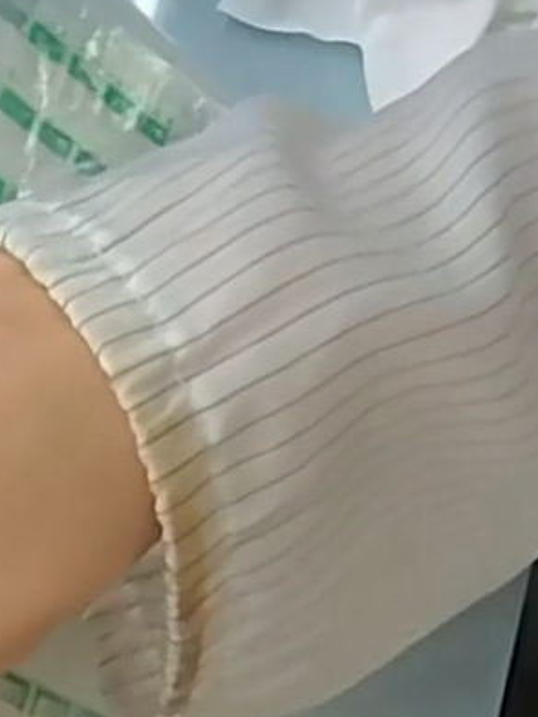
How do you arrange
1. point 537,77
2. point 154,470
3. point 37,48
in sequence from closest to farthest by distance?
1. point 154,470
2. point 537,77
3. point 37,48

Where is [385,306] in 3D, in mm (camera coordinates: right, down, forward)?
(18, -8, 181)

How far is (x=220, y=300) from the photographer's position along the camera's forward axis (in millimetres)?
171

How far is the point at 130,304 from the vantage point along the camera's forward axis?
0.558ft

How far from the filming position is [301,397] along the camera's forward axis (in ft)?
0.569

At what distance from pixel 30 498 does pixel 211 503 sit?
0.028m

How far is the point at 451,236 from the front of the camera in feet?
0.643

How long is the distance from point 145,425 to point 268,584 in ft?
0.133

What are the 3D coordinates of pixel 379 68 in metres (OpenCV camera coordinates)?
(0.036, -0.094, 0.361)

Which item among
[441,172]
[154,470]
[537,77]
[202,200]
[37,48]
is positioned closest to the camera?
[154,470]

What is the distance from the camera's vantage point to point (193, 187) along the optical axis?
0.188 meters

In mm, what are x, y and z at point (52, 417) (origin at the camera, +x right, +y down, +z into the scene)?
(-31, 8, 159)

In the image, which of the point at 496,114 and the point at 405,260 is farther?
the point at 496,114

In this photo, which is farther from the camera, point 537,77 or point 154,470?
point 537,77

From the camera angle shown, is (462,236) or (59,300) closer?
(59,300)

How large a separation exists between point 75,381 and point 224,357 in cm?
2.2

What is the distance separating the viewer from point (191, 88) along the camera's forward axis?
300 mm

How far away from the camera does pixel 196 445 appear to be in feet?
0.546

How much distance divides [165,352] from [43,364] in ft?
0.059

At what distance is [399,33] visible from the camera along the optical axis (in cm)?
36.0

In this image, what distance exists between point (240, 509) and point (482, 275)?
58 mm

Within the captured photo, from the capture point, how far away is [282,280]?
0.577 feet
